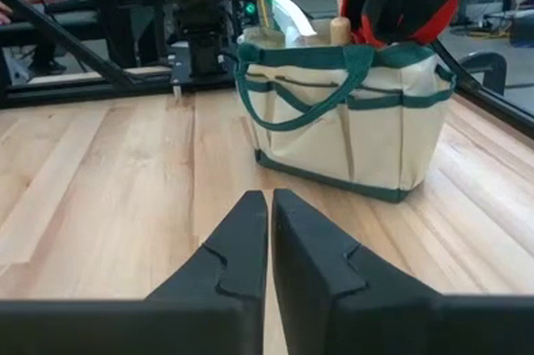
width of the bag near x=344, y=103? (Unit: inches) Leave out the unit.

7.5

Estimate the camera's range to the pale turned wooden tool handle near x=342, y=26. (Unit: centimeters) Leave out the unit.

36.5

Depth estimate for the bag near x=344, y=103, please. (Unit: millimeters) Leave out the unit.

377

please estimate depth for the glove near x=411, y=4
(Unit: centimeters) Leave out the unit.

34.2

